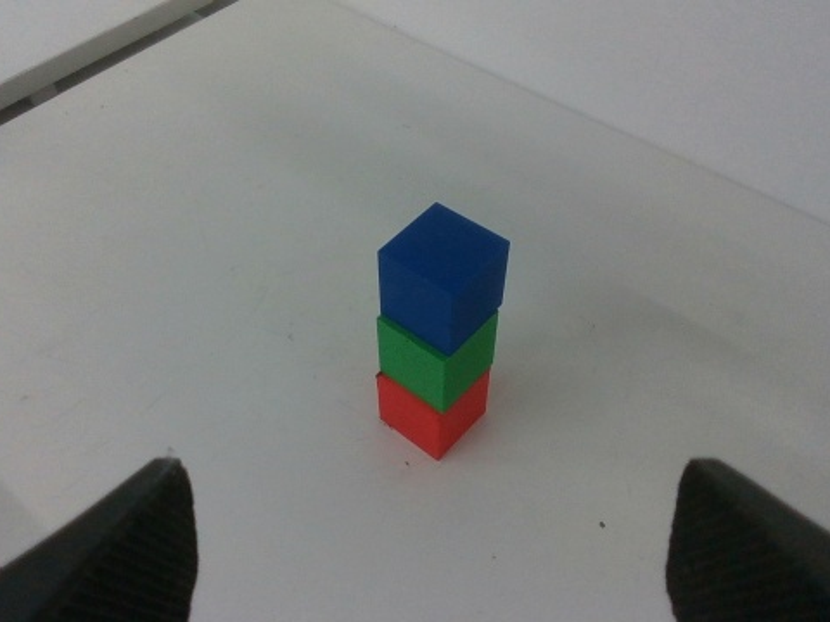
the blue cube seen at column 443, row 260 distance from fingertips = 27.3 cm
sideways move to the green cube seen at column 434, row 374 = 1.6 cm to the right
